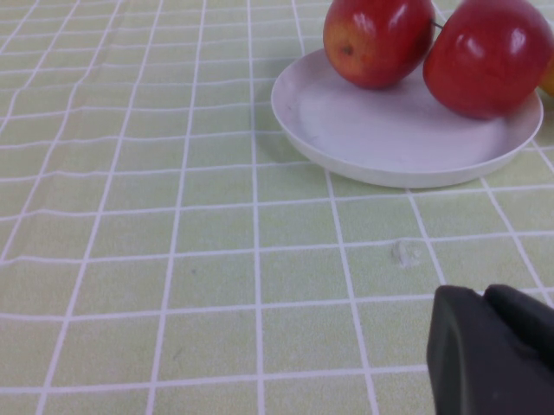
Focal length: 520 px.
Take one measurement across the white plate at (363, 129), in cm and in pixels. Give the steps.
Real span ≈ 16.9 cm
Opposite edges: (271, 105), (528, 143)
Span in pixels = √((528 - 271)² + (143 - 105)²) = 260 px
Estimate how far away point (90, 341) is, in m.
0.256
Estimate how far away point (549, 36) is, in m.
0.330
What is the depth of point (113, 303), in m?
0.273
